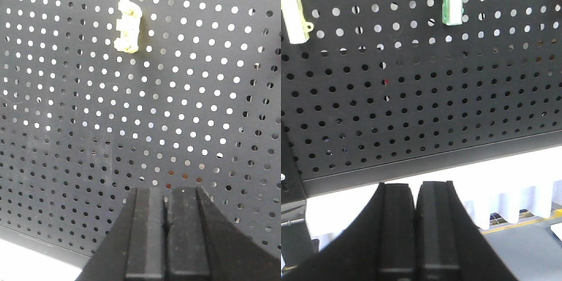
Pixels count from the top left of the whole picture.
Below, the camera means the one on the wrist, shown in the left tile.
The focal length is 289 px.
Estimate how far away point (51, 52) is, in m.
0.345
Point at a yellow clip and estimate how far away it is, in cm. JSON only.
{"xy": [127, 26], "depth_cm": 28.4}
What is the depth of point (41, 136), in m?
0.367
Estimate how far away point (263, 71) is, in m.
0.286
